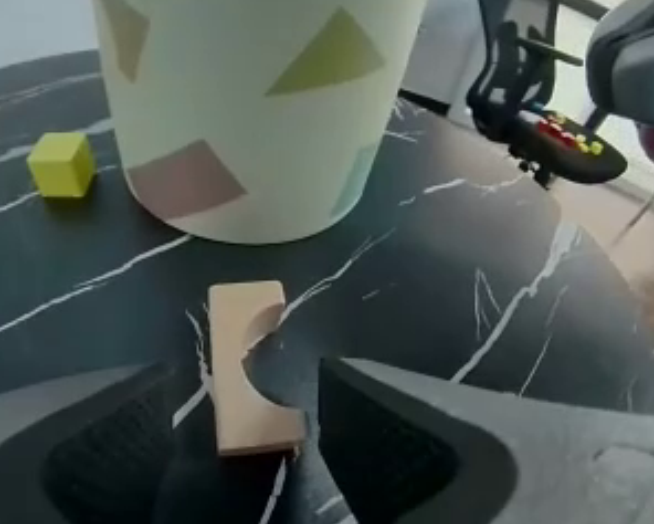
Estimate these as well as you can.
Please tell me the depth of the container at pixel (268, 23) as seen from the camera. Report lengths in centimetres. 9.0
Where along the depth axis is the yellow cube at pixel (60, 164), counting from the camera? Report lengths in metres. 0.150
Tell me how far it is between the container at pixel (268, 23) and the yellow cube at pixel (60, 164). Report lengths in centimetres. 15.3
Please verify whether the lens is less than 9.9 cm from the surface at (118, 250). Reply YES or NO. NO
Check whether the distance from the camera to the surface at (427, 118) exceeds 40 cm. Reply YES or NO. NO
